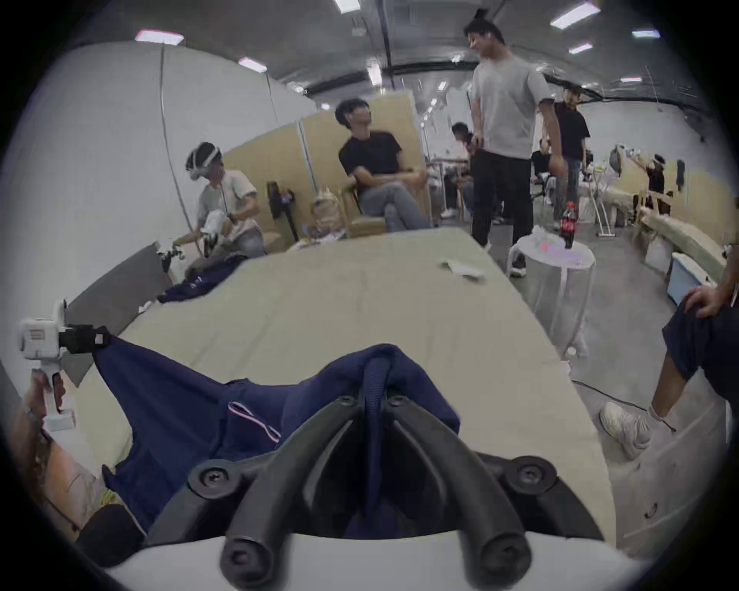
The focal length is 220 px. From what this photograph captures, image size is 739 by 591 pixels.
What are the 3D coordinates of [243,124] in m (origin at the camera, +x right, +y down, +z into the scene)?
(-1.678, -2.283, 1.989)

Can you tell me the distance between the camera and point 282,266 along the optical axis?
0.850 m

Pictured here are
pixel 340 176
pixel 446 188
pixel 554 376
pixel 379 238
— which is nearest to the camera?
pixel 554 376

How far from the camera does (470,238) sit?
0.741 m

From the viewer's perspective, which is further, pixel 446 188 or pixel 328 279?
pixel 446 188

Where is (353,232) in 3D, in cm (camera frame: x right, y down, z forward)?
(-10.9, -43.8, 146.1)

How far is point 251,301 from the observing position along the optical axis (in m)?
0.640

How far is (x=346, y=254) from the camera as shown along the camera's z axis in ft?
2.669

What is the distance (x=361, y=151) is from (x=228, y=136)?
6.435 ft

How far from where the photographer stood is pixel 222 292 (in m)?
0.782

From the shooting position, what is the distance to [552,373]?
0.243m

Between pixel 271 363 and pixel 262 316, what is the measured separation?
19.8 cm

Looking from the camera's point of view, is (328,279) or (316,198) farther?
(316,198)

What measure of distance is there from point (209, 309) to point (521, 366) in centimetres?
91.1

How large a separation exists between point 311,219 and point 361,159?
0.815 meters

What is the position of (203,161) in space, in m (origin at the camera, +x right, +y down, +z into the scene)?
(-1.089, -0.880, 0.982)

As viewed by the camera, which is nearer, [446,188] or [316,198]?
[316,198]

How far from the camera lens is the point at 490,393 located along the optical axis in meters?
0.254

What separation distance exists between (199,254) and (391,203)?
176.1 cm

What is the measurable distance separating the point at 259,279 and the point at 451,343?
728 millimetres

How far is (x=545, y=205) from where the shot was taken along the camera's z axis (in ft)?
9.220

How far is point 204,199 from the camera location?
1.213 metres

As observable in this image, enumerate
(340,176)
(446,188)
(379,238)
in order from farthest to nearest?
1. (446,188)
2. (340,176)
3. (379,238)
